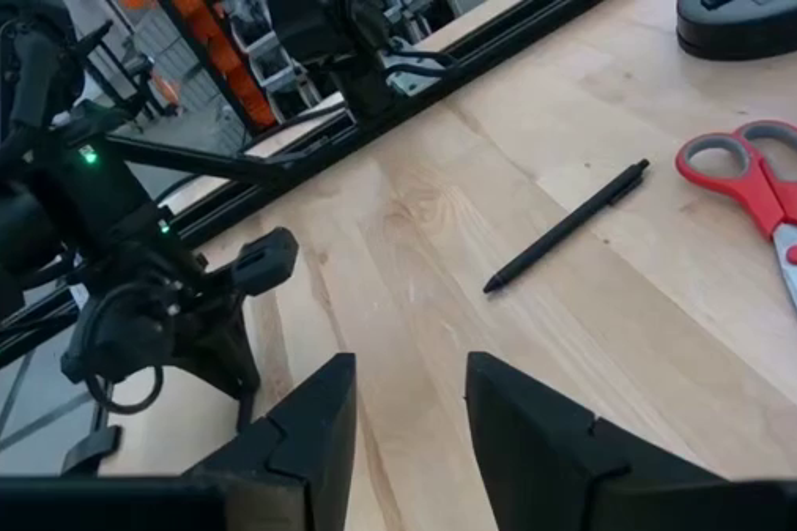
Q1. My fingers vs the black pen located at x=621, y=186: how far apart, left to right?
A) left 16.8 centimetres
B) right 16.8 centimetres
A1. B

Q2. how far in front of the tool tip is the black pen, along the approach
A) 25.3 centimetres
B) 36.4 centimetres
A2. A

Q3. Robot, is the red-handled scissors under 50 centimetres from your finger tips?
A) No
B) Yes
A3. B

